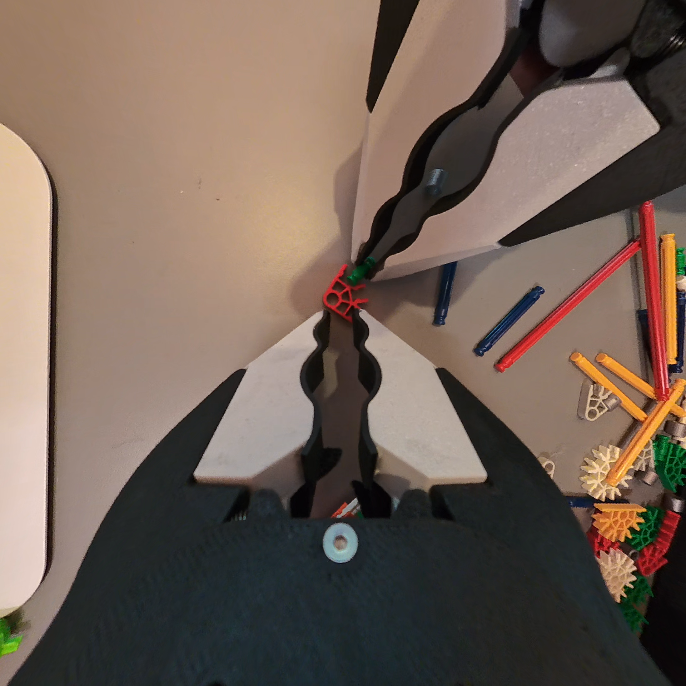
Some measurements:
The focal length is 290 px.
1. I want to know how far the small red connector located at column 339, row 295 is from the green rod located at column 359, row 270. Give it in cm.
1.6
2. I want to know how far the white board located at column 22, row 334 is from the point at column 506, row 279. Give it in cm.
24.6
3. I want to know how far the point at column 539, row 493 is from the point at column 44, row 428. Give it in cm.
19.2
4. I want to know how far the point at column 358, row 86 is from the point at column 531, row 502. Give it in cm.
18.7
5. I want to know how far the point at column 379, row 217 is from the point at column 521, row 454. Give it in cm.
9.2
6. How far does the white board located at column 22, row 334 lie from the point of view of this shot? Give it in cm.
12.7
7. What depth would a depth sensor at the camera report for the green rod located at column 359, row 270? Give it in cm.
14.3
